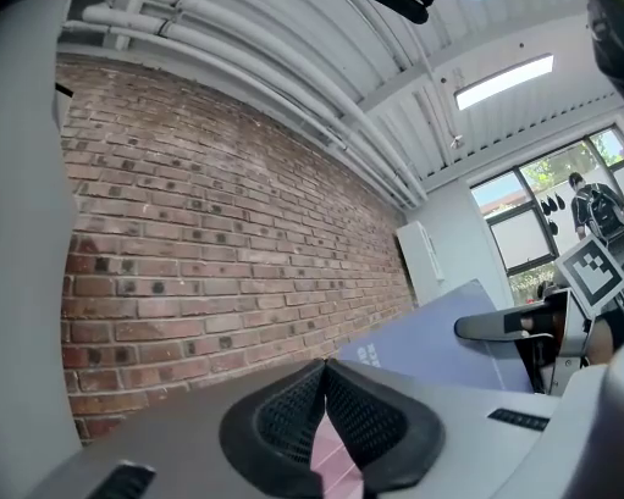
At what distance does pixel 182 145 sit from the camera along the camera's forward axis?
0.636m

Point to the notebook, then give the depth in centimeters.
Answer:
(440, 343), 17.4 centimeters

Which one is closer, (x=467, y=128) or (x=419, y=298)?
(x=419, y=298)

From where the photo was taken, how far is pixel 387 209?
2.284 meters

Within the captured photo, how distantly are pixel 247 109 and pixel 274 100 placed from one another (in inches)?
9.74

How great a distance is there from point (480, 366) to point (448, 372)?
0.037 m

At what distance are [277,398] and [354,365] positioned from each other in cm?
4.7

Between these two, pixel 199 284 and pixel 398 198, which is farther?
pixel 398 198

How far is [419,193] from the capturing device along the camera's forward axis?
240.1 cm

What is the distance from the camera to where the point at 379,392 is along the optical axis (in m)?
0.061

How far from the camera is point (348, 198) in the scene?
1.505 meters

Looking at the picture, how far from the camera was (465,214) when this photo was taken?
229.1 centimetres

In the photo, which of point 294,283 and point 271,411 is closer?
point 271,411

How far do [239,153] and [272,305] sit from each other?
745 millimetres

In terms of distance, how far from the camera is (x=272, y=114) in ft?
3.987

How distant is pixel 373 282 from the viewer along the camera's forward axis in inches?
49.37

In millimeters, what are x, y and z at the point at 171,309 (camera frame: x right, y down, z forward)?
(-395, 158, 432)

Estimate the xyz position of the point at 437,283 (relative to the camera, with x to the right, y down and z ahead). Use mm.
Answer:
(1252, 322, 1578)
